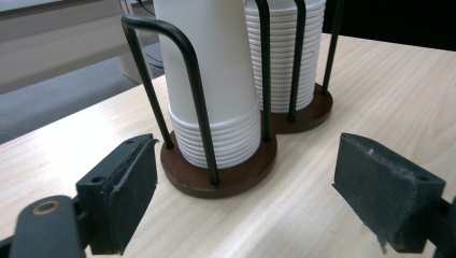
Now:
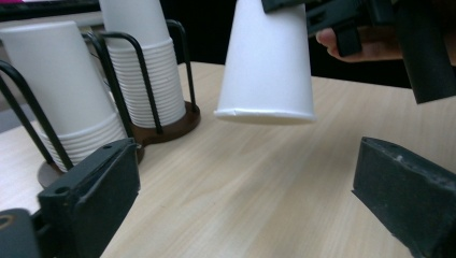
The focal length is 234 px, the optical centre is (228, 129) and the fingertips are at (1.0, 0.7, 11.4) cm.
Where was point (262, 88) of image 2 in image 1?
out of view
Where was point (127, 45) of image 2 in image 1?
[287, 4]
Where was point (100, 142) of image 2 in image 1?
[244, 134]
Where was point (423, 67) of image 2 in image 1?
out of view
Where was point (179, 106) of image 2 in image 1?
[312, 88]
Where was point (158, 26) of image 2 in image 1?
out of view
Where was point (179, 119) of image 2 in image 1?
[309, 104]
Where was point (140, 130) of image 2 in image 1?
[272, 116]
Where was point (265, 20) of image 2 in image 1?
out of view
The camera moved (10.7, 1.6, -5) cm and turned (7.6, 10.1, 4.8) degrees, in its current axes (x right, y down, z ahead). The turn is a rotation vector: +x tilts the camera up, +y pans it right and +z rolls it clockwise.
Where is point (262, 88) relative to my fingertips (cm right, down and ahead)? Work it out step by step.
In image 1: out of view, so can't triangulate
Estimated depth ≈ 14.9 cm
Right of the camera = (x - centre x) * depth / focal length = (262 - 228) * 14.9 / 234 = 2.2 cm
Down from the camera = (y - centre y) * depth / focal length = (88 - 129) * 14.9 / 234 = -2.6 cm
From the fingertips = (right, down, depth) - fingertips = (2.2, -2.6, 14.9) - (1.0, 0.7, 11.4) = (1.2, -3.3, 3.5) cm
If I closed now, would that point be between the fingertips? no
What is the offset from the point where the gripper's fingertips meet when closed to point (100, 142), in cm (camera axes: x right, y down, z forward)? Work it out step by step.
In image 1: (244, 134)
Lens distortion: small
With the camera's turn undone = (244, 134) rotated by (-7.6, -10.1, -4.8) degrees = (204, 166)
Parallax in x = 204 - 100 = 104 px
Pixels from centre = 204 - 228 = -24 px
Depth = (focal length * move right - pixels from centre * move ahead) / parallax = (234 * 10.7 - (-24) * (-5)) / 104 = (2503.8 - 120) / 104 = 2383.8 / 104 = 22.9 cm
Right of the camera = (x - centre x) * depth / focal length = (100 - 228) * 22.9 / 234 = -12.5 cm
Down from the camera = (y - centre y) * depth / focal length = (142 - 129) * 22.9 / 234 = 1.3 cm
From the fingertips = (right, down, depth) - fingertips = (-12.5, 1.3, 22.9) - (1.0, 0.7, 11.4) = (-13.5, 0.6, 11.5) cm
If I closed now, would that point be between the fingertips? no
